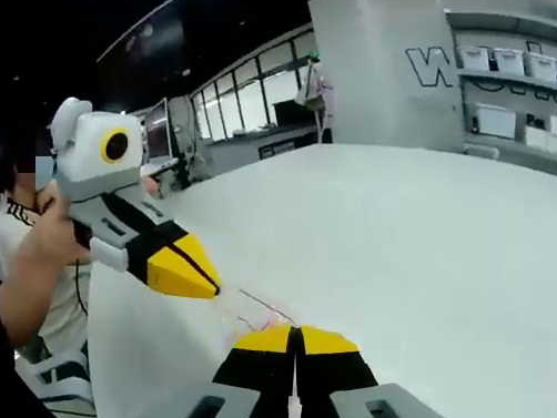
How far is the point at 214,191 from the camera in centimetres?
79.5

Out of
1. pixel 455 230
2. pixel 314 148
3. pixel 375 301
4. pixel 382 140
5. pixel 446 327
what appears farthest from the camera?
pixel 382 140

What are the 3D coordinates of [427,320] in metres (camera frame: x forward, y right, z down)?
(0.182, 0.151, 0.113)

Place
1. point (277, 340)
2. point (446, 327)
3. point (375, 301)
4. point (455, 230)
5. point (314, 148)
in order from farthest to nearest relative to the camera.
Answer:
point (314, 148) > point (455, 230) > point (375, 301) > point (446, 327) > point (277, 340)

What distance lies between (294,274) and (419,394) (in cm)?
21.9

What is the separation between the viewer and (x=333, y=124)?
280.8cm

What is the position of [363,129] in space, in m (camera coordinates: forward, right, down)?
(2.573, 1.013, -0.974)

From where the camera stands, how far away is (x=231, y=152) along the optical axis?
2.913 meters

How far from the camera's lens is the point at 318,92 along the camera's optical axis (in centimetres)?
256.8

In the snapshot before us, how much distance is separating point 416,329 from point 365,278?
9.9 cm

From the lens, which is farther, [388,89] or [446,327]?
[388,89]

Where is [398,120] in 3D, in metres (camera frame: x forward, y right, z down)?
(2.274, 1.356, -1.030)

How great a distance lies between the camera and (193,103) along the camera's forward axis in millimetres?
5037

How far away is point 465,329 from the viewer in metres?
0.152

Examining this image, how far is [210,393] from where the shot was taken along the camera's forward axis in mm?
52

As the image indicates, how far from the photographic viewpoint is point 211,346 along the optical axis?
21.2 centimetres

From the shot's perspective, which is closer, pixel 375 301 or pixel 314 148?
pixel 375 301

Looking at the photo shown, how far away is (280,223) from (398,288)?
0.274 meters

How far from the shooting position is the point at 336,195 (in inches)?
21.50

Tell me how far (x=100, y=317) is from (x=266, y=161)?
0.984 metres

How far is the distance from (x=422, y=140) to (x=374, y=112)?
2.111ft

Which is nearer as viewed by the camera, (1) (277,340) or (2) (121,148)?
(1) (277,340)

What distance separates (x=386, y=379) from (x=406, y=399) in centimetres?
14.2
